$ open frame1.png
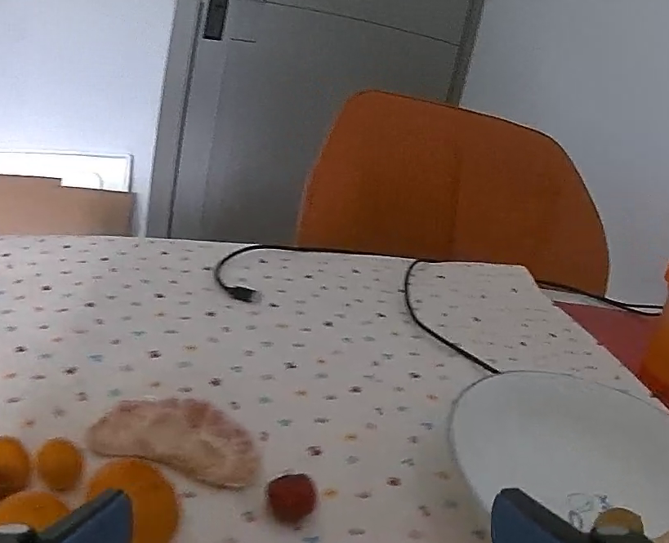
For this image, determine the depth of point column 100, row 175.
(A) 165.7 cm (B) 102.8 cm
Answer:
(A) 165.7 cm
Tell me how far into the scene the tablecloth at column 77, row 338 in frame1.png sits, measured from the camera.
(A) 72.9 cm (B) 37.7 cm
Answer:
(B) 37.7 cm
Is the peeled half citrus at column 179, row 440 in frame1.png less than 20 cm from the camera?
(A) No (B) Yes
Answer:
(A) No
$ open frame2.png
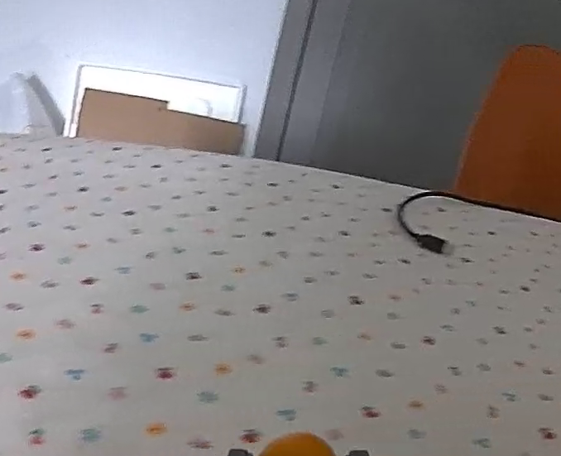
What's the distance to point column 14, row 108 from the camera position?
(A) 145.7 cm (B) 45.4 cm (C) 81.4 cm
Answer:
(A) 145.7 cm
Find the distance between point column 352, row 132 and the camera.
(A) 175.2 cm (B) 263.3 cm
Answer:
(A) 175.2 cm
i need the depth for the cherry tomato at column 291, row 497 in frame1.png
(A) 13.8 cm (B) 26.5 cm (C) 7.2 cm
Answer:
(B) 26.5 cm
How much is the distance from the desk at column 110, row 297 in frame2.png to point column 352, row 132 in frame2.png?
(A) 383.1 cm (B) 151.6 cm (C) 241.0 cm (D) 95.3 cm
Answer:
(B) 151.6 cm
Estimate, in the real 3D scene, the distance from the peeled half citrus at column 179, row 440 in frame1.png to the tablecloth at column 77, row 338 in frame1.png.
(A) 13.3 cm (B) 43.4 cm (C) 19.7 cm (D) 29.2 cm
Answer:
(A) 13.3 cm
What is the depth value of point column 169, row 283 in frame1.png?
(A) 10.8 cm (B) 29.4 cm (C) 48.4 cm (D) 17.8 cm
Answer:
(C) 48.4 cm
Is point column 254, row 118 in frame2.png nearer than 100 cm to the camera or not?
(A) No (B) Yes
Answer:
(A) No
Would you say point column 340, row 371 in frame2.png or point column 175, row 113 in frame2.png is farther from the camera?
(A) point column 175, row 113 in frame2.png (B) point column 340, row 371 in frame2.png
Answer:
(A) point column 175, row 113 in frame2.png
